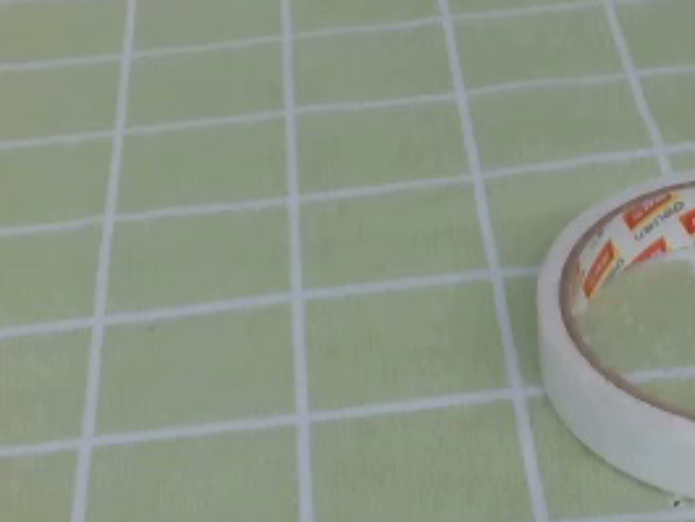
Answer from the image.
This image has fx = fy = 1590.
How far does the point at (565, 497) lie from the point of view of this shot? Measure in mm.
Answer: 345 millimetres
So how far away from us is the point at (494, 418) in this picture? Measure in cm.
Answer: 36.6 centimetres
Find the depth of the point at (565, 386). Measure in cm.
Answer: 35.5 centimetres
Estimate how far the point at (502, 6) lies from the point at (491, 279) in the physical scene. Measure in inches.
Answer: 5.5 inches
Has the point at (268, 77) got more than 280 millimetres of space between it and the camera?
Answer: yes
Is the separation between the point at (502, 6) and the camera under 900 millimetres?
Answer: yes
